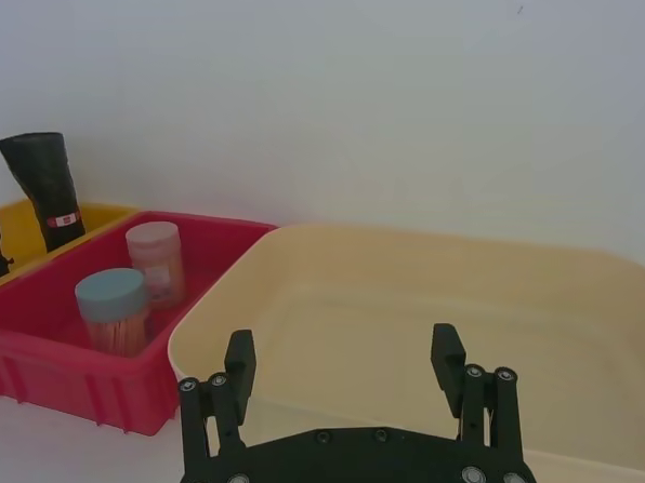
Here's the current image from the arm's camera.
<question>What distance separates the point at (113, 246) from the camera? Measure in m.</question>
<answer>0.458</answer>
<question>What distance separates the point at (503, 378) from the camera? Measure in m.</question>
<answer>0.143</answer>
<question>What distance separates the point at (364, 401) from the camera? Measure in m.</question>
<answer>0.334</answer>
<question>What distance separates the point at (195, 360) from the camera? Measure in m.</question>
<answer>0.296</answer>
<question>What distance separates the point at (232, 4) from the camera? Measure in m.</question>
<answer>0.400</answer>
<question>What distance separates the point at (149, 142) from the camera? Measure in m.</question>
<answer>0.486</answer>
